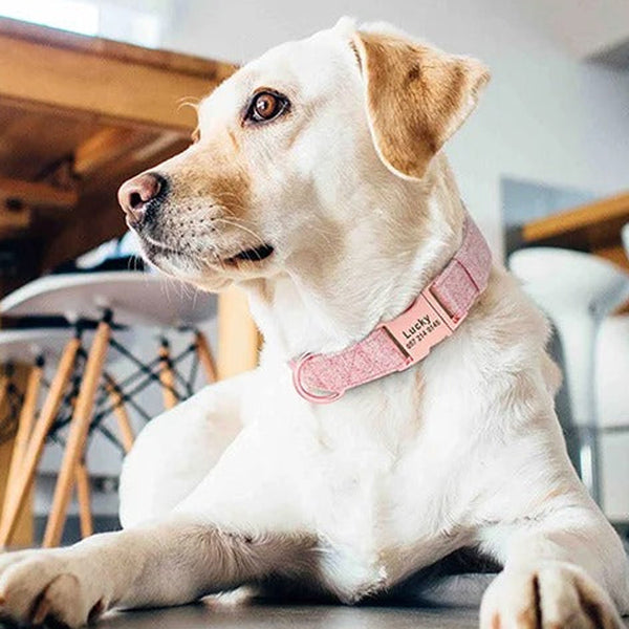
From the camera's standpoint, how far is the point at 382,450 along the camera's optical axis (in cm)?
101

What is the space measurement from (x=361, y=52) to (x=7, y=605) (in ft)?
1.91

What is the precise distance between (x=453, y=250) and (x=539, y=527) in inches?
10.8

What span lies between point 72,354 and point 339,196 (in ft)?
5.00

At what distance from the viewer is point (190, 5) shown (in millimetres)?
4402

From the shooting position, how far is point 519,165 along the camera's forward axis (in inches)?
198

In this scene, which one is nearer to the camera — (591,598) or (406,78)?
(591,598)

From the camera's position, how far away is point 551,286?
3.19m

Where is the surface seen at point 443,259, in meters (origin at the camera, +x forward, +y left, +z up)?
(1.06, -0.12, 0.05)

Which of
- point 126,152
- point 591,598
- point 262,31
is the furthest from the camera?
point 262,31

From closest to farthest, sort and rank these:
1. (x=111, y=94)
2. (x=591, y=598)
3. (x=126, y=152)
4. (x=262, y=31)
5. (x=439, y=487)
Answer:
(x=591, y=598) → (x=439, y=487) → (x=111, y=94) → (x=126, y=152) → (x=262, y=31)

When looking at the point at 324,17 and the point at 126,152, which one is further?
the point at 324,17

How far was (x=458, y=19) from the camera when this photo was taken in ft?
16.4

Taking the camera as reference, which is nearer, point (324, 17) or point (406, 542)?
point (406, 542)

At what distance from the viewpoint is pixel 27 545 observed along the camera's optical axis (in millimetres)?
2865

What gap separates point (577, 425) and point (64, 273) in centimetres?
159

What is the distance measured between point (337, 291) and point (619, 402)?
93.4 inches

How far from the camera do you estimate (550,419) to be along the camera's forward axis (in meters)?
1.02

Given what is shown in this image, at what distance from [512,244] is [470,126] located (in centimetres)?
55

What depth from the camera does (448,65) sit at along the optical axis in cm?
107

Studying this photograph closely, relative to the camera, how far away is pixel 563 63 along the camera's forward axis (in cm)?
530

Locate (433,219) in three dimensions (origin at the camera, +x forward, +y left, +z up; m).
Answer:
(1.07, -0.11, 0.09)

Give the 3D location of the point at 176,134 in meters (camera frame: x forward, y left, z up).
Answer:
(1.97, 0.24, 0.31)
